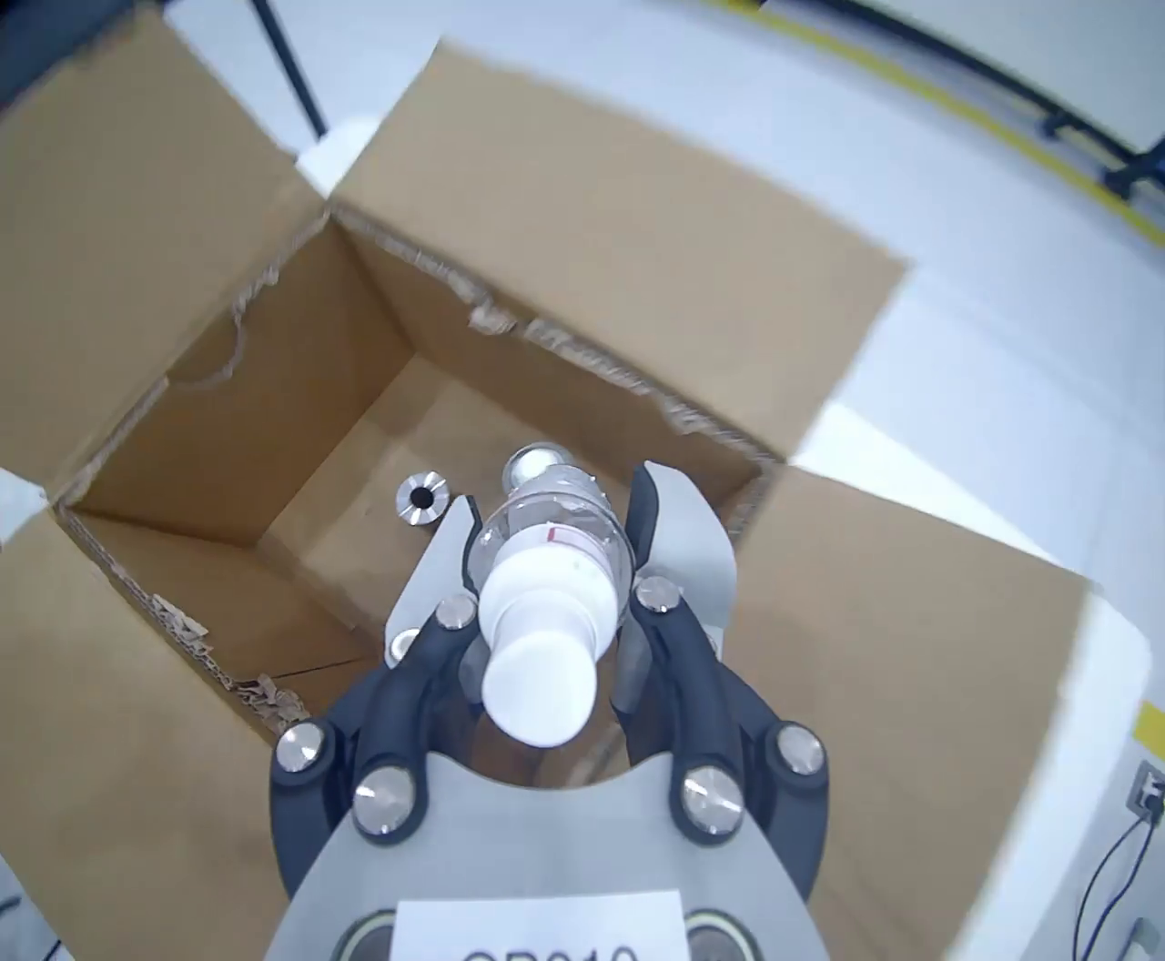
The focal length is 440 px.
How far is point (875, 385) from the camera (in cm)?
111.3
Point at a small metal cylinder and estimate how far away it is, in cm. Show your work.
Pixel: (422, 499)
Edge pixels: (422, 472), (422, 525)
Size in the image = 525 - 472 = 53 px
Physical size ≈ 3.9 cm
Distance from the camera = focal length × physical size / size in the image = 440 × 3.9 / 53 = 32.4 cm
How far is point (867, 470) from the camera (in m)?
0.374
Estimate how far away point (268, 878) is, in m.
0.155
